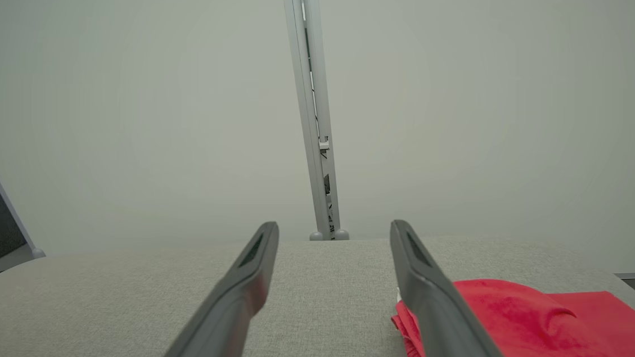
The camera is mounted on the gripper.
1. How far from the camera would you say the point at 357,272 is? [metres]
Close to 0.364 metres.
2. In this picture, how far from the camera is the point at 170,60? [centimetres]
Its depth is about 66.7 centimetres.
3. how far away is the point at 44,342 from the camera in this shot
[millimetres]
Its depth is about 315 millimetres.
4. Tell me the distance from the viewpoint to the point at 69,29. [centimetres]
Looks like 66.1 centimetres.
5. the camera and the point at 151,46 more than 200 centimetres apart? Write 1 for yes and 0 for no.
0
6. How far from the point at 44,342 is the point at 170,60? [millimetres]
Straight line: 590 millimetres.
